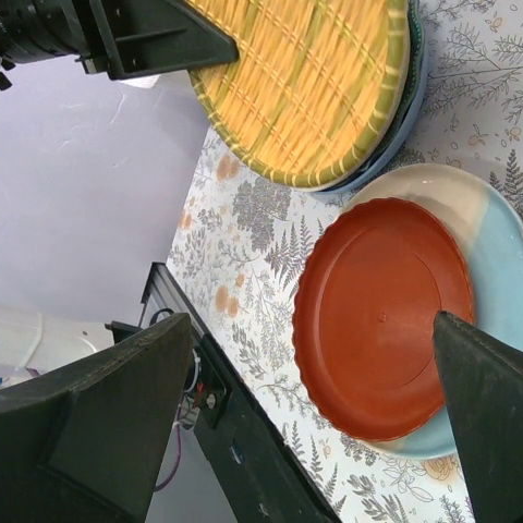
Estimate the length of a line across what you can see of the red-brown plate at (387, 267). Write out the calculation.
Physical span ≈ 17.0 cm
Edge pixels: (340, 430), (419, 206)
Span in pixels = √((419 − 340)² + (430 − 206)²) = 238 px
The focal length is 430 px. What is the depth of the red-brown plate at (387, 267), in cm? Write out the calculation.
Depth = focal length × physical span / span in pixels = 430 × 17.0 / 238 = 30.7 cm
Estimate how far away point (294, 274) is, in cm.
50.0
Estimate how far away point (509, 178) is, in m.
0.311
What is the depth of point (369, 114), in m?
0.214
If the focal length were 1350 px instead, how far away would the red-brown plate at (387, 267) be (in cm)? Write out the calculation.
Depth = focal length × physical span / span in pixels = 1350 × 17.0 / 238 = 96.4 cm
